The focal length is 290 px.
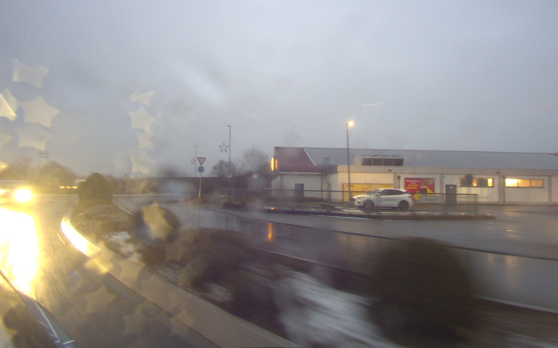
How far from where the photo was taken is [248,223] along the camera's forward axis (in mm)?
16320

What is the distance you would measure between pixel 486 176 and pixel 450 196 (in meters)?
23.6

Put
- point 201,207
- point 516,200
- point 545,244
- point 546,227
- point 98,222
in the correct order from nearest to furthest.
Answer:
point 545,244, point 98,222, point 546,227, point 201,207, point 516,200

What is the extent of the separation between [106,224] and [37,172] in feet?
200

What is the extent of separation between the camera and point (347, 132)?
21.5 metres

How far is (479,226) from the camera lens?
1116 cm

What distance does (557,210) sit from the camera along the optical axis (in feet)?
108

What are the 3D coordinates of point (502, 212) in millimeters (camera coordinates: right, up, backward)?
(25317, -4282, -32239)

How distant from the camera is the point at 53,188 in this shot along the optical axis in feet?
108

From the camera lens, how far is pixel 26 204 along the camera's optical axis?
1546 cm

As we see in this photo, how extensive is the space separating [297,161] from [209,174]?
17.6 metres

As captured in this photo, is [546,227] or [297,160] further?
[297,160]

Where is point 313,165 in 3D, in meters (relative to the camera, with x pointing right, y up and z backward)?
(5.23, 1.01, -39.53)

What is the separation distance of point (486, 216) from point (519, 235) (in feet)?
19.1

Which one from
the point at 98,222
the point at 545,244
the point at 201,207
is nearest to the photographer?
the point at 545,244

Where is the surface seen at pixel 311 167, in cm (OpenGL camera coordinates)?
(484, 75, -3848)

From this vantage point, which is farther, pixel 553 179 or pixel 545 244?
pixel 553 179

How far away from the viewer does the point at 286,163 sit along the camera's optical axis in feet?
131

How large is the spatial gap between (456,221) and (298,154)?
33.2m

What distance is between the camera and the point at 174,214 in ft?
22.5

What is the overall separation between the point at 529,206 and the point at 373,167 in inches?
709

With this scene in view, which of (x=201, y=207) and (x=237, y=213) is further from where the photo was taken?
(x=201, y=207)

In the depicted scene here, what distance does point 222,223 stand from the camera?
3443 cm
